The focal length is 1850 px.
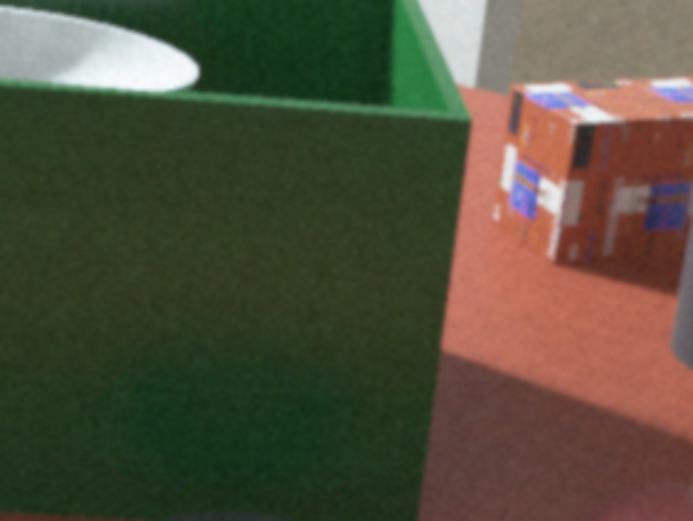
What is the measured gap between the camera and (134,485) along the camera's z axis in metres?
0.70

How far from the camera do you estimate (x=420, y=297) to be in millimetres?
681

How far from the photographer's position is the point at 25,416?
687 mm

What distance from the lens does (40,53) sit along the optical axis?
79.8 cm

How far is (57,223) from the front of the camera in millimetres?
659

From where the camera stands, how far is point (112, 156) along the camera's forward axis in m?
0.65
